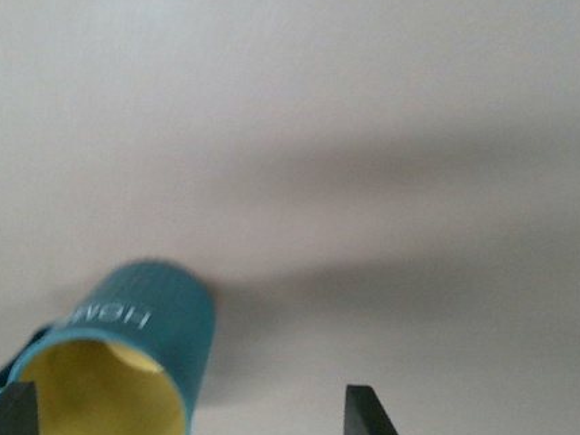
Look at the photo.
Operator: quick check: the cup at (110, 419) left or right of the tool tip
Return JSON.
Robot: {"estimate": "left"}
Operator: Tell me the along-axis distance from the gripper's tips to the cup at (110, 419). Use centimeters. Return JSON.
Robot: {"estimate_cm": 10}
